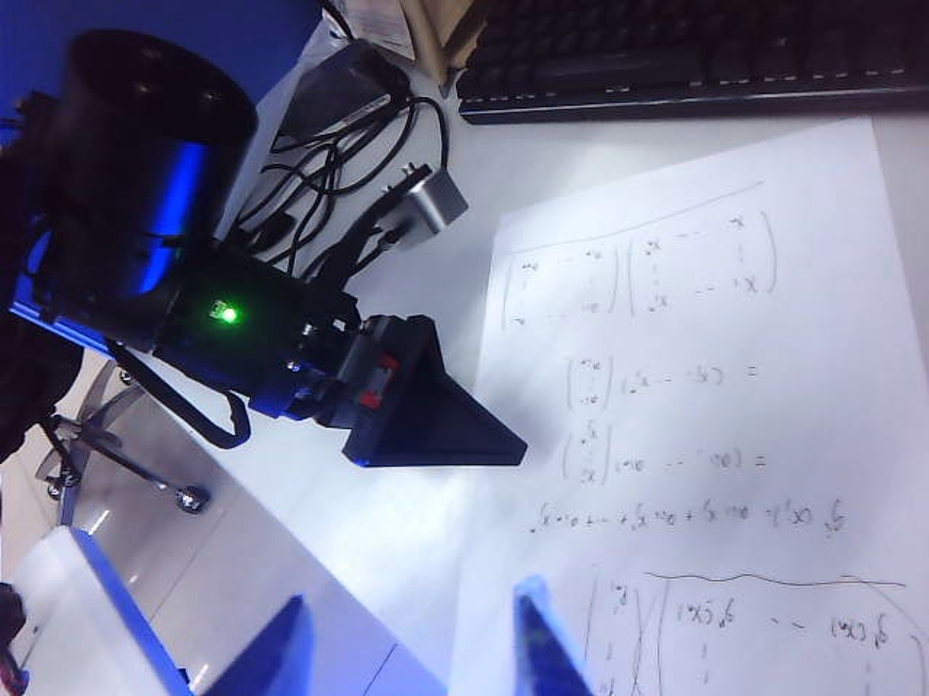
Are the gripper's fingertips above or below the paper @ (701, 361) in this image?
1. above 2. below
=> 2
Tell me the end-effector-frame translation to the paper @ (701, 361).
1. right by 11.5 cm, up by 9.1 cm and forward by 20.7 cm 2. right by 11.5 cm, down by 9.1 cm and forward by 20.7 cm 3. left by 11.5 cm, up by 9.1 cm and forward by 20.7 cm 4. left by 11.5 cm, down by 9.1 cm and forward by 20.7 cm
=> 2
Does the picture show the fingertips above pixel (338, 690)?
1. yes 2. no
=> 1
